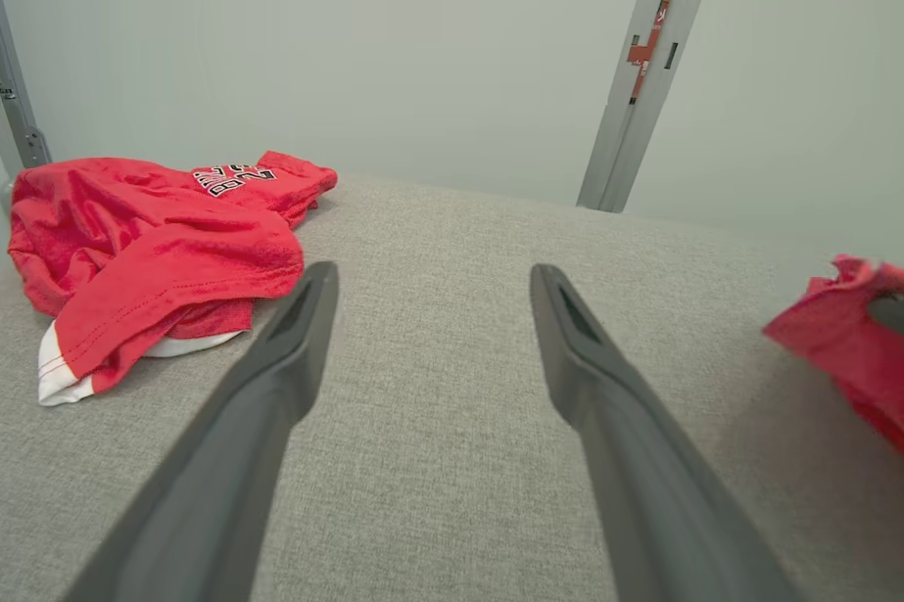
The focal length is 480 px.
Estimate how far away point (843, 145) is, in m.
0.67
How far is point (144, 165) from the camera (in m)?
0.39
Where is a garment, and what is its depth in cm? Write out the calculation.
Pixel: (185, 231)
Edges: (25, 290), (293, 235)
Size in pixels = √((293 - 25)² + (290 - 235)²) = 274 px
True size ≈ 15.0 cm
Distance from the camera = focal length · true size / size in pixels = 480 · 15.0 / 274 = 26.3 cm
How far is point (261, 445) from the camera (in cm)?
6.5
